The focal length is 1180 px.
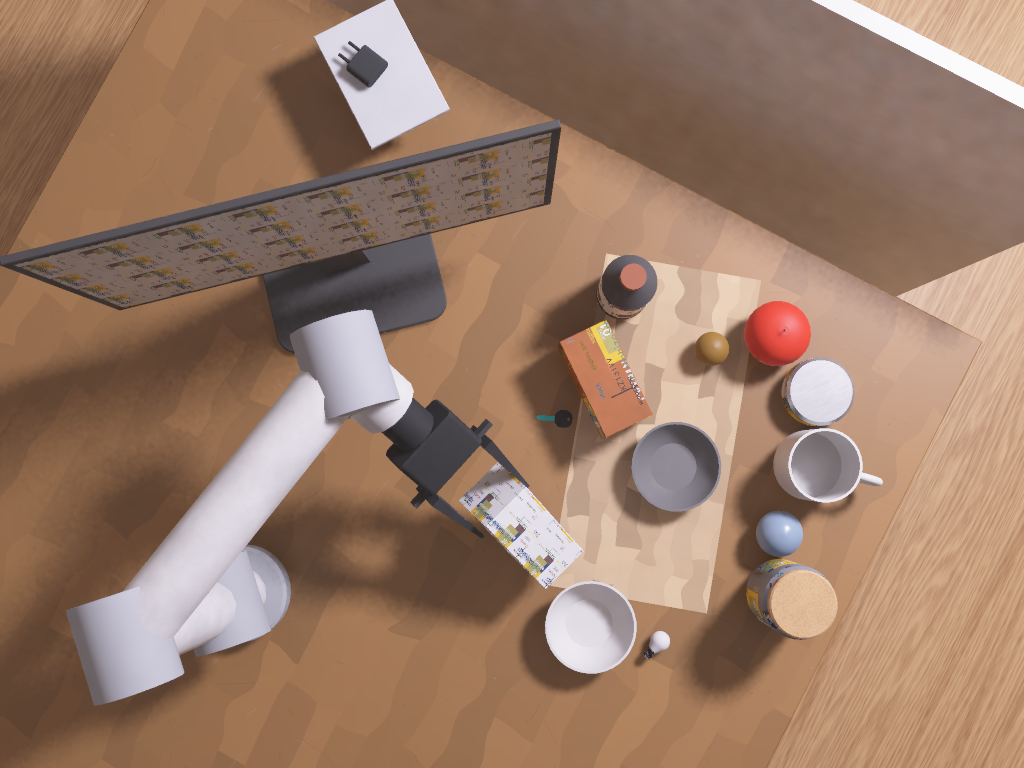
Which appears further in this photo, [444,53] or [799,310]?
[444,53]

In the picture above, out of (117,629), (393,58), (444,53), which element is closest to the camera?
(117,629)

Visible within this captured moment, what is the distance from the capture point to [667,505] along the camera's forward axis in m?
1.46

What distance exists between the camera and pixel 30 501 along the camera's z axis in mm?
1485

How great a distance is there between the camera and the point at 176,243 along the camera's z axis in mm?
1117

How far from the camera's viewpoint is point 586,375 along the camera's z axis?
1.42 m

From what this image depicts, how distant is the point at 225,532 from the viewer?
116.3 centimetres

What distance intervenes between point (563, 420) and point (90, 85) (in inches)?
58.07

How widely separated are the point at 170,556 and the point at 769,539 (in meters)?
0.70

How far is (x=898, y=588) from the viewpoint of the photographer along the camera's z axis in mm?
2352

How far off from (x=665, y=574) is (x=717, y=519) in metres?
0.10

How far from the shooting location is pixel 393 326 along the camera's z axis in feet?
4.88

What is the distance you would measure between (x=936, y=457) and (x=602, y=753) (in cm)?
121.1

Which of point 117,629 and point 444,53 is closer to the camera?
point 117,629

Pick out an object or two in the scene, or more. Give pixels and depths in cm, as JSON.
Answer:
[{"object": "box", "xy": [521, 525], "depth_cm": 134.7}, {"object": "charger", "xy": [365, 65], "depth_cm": 141.7}]

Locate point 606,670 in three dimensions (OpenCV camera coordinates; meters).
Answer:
(0.115, 0.348, 1.431)

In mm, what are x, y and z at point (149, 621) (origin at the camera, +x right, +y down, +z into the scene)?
(-353, 231, 1146)

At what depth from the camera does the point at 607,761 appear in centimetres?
146.3
